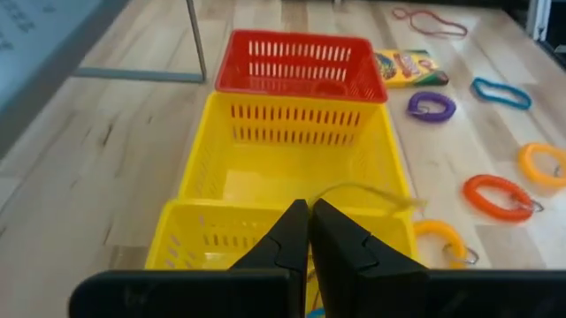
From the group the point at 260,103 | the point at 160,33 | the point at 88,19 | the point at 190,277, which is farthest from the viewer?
the point at 160,33

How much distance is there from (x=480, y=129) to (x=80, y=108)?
443 millimetres

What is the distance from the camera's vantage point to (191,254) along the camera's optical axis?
19.6 centimetres

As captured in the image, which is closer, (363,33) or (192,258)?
(192,258)

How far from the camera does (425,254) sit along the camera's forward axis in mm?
224

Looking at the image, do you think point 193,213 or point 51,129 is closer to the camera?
point 193,213

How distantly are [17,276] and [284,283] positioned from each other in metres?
0.259

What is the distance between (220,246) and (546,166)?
12.98 inches

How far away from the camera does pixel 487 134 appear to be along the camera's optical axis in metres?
0.315

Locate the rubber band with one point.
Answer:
[370, 192]

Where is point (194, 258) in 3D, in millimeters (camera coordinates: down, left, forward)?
(68, 64, 200)

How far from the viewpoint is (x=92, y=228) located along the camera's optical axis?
22.5 centimetres

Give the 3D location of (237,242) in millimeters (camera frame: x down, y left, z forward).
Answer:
(58, 34, 205)

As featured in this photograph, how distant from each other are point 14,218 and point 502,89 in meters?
0.537

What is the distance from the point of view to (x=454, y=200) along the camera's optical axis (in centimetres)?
25.8

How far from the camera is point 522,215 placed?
0.248 metres

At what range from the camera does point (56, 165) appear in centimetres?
26.0

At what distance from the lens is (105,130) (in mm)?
290
